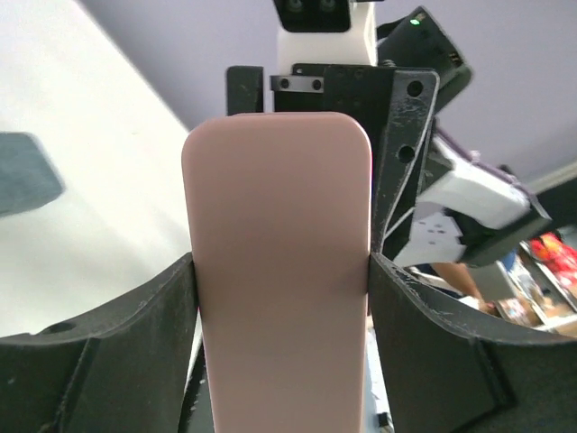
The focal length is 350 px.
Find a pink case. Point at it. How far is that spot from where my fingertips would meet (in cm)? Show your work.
Where the fingertips would meet: pixel (287, 261), depth ≈ 14.9 cm
Pink case: pixel (277, 182), depth ≈ 12.6 cm
Ahead = object depth - fingertip depth = 12.6 - 14.9 = -2.3 cm
Right of the fingertips ≈ -0.3 cm
Down from the fingertips ≈ -3.1 cm
Distance = √(ahead² + right² + down²) = √((-2.3)² + (-0.3)² + (-3.1)²) = 3.9 cm
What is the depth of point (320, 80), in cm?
20.8
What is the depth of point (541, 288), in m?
3.71
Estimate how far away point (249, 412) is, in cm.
15.2
